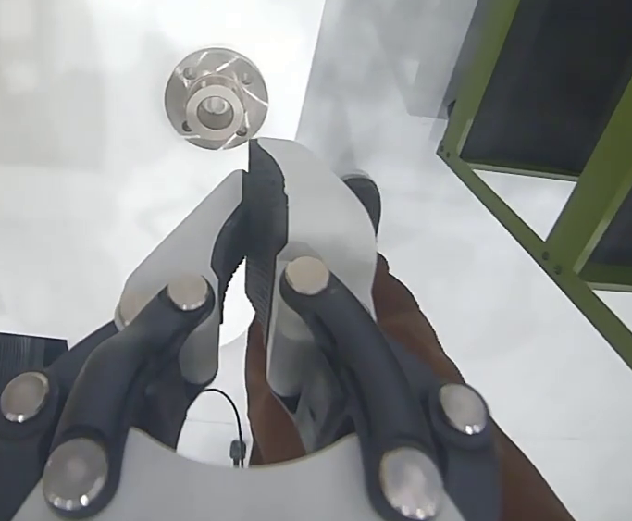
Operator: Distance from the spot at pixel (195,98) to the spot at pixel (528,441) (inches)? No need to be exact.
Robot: About 71 inches
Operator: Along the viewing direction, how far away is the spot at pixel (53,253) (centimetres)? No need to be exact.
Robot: About 28 centimetres
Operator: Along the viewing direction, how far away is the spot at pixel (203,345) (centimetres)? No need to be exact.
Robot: About 9 centimetres
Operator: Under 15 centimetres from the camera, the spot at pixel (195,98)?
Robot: No
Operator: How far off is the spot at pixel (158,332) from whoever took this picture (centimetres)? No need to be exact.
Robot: About 8 centimetres
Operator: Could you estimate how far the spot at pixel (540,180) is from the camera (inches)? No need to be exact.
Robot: About 40 inches
